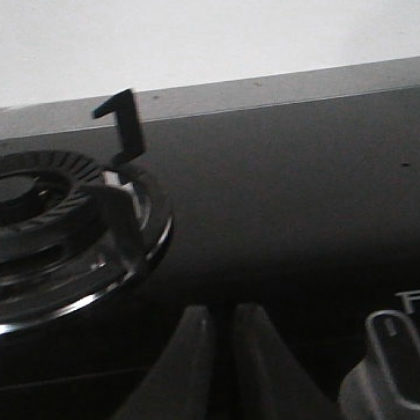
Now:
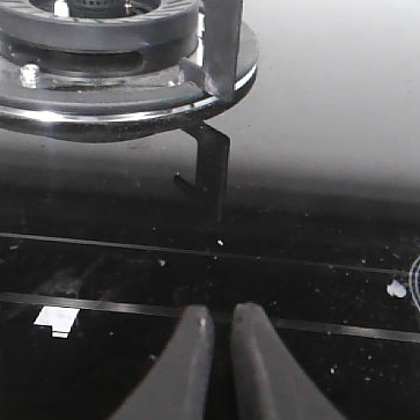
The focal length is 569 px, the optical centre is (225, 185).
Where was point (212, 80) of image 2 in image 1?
[127, 260]
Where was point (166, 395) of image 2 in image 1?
on the gripper
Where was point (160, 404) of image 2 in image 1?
on the gripper
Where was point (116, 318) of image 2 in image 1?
out of view
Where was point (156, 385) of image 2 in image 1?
on the gripper
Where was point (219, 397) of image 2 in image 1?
on the gripper
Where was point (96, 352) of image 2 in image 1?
out of view
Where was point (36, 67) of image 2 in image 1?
out of view
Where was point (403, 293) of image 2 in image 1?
out of view
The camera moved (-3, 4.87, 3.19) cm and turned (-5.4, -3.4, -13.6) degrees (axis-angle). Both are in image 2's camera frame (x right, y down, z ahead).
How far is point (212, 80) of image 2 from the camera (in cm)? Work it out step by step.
Same point in image 1: (127, 260)
Lens distortion: small
Without the rotation = (127, 260) rotated by (5.4, 3.4, 13.6) degrees = (153, 185)
Shift in y = 185 - 80 = 105 px
Pixels from centre = 185 - 185 = 0 px
Depth = (focal length × move down - pixels from centre × move ahead) / shift = (569 × 4.87 - 0 × 3.19) / 105 = (2771.03 - 0) / 105 = 2771.03 / 105 = 26.4 cm
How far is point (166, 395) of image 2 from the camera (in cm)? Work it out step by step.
Same point in image 1: it moves with the camera, so can't triangulate
Depth ≈ 7.5 cm
